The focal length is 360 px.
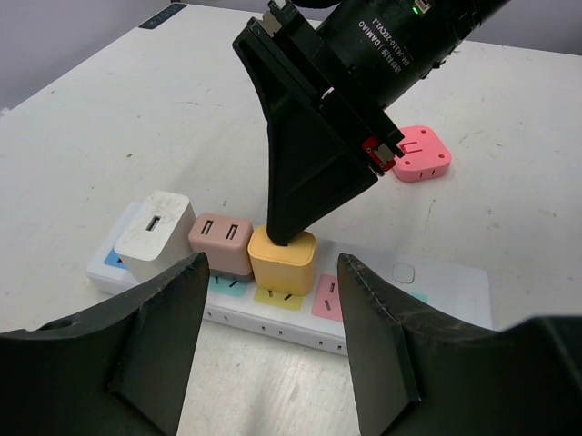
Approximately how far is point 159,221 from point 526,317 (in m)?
0.27

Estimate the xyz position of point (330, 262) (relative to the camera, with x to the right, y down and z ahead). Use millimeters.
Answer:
(35, 31, 270)

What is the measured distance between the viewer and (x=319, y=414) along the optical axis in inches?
9.17

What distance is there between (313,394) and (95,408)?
20.0 centimetres

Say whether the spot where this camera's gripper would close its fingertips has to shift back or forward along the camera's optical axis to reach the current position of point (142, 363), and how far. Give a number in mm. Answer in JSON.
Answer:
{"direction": "back", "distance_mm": 66}

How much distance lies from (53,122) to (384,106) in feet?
1.46

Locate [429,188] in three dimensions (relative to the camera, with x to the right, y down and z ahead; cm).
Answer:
(14.2, -3.2, 34.9)

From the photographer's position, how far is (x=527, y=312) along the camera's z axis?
26.7cm

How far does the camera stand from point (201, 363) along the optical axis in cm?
25.7

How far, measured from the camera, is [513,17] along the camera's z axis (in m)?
0.52

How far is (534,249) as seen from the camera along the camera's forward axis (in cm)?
30.0

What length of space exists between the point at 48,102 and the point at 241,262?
16.79 inches

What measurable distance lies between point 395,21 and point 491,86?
371 millimetres

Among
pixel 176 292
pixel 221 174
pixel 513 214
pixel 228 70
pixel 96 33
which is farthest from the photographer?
pixel 96 33

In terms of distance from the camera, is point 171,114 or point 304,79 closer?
point 304,79

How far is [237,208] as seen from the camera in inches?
13.64

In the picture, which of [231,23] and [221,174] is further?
[231,23]

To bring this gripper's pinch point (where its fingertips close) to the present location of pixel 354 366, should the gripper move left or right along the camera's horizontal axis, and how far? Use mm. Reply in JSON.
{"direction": "right", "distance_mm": 27}

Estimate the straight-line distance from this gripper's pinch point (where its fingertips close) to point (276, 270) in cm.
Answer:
8.3

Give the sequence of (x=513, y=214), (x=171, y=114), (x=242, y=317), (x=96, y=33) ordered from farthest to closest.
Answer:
(x=96, y=33) > (x=171, y=114) > (x=513, y=214) > (x=242, y=317)

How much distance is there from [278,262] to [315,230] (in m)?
0.11

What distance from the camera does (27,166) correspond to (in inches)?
15.82

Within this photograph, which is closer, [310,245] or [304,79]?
[304,79]

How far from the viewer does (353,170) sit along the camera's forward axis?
183mm

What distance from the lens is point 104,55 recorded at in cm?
55.7

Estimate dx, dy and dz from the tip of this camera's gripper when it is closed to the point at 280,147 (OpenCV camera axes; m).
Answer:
(0.003, -0.056, 0.042)

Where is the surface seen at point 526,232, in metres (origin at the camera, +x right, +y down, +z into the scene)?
(0.213, 0.010, 0.311)
